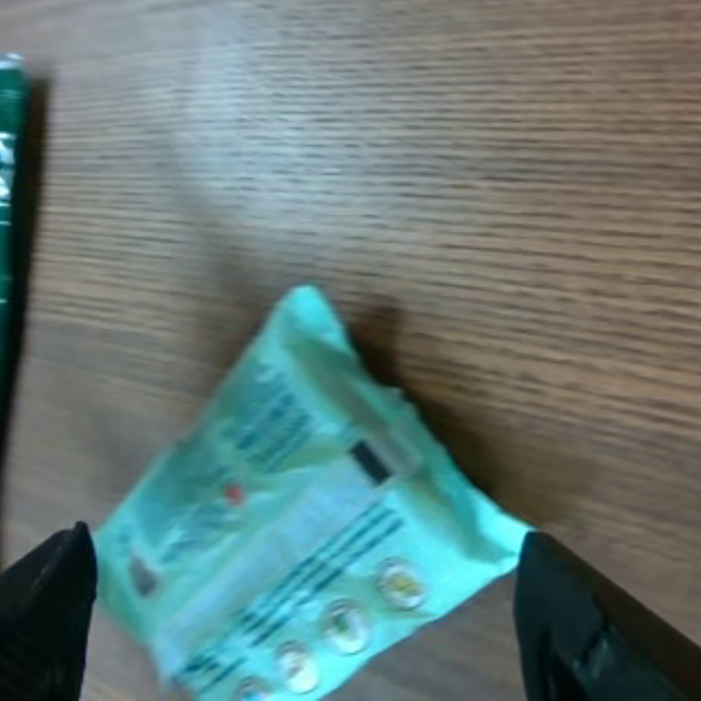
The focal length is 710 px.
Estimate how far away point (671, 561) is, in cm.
15.2
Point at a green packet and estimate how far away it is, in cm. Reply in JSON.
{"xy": [303, 533], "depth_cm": 16.6}
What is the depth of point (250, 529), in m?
0.173
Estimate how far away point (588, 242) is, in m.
0.156
